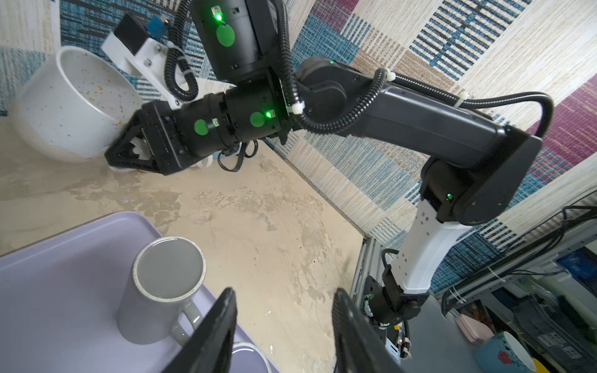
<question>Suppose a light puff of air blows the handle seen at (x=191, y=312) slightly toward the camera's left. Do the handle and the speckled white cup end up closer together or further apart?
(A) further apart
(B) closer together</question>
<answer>B</answer>
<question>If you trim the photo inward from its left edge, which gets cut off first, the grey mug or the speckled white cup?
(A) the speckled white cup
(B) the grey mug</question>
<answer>A</answer>
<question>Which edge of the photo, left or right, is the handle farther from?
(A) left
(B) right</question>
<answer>B</answer>
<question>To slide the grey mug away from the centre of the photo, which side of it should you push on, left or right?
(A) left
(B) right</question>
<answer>B</answer>
